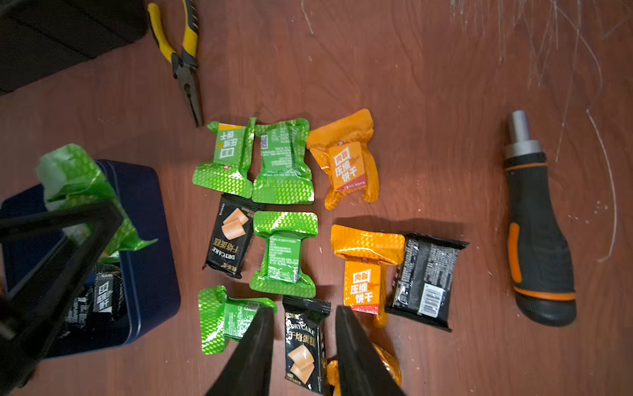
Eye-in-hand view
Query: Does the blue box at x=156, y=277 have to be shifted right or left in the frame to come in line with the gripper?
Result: right
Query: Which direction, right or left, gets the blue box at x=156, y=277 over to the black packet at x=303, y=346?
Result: right
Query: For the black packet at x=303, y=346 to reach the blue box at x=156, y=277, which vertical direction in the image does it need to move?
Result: up
